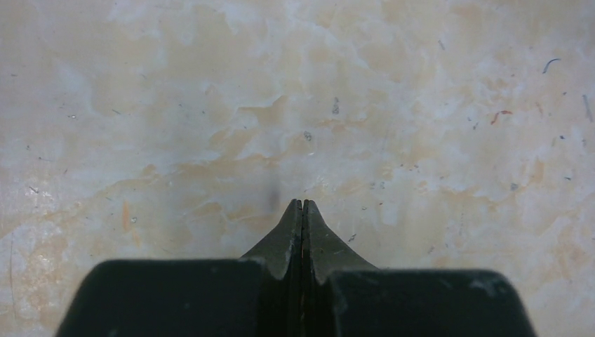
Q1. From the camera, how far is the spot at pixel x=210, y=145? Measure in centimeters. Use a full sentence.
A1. The camera is separated from the spot at pixel x=210, y=145 by 16 cm.

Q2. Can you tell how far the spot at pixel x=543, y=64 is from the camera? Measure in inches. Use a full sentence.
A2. The spot at pixel x=543, y=64 is at a depth of 9 in.

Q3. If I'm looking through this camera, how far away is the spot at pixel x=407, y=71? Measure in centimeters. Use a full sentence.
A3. Relative to the camera, the spot at pixel x=407, y=71 sits at a depth of 20 cm.

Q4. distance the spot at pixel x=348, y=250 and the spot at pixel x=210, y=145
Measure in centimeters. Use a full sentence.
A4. distance from the spot at pixel x=348, y=250 to the spot at pixel x=210, y=145 is roughly 10 cm

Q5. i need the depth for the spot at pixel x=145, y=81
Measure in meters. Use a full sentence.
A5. Measured from the camera, the spot at pixel x=145, y=81 is 0.15 m away.

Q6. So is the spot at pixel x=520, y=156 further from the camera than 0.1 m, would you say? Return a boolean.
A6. true

